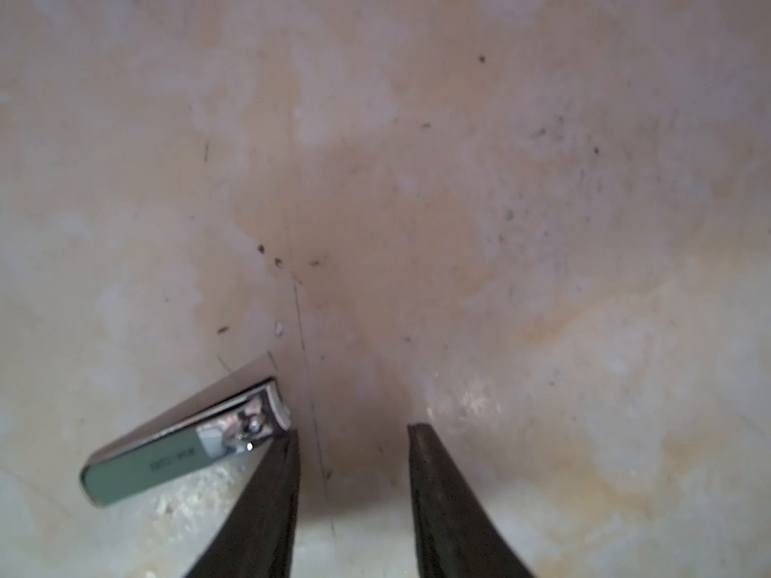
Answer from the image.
will need to grip the small clipper at [204, 431], how wide is it
(Unit: centimeters) Just the number. -> 1.7
Need to know how long the small clipper at [204, 431] is before moving on. (Unit: centimeters) Just the number. -> 5.9
Estimate the camera's range to the small clipper at [204, 431]. (Unit: centimeters) Just the number. -> 9.8
